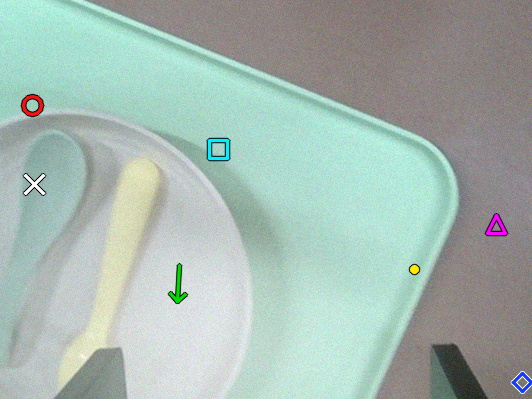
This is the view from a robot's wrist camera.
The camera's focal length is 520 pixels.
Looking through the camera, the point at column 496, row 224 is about 27.3cm away.
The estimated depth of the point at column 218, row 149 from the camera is 29.5cm.
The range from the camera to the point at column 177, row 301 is 30.7cm.
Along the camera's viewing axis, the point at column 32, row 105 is 31.3cm out.
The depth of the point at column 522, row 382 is 28.0cm.
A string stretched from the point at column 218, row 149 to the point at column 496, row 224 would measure 15.9cm.
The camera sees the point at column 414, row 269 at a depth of 27.9cm.
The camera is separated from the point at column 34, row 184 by 30.7cm.
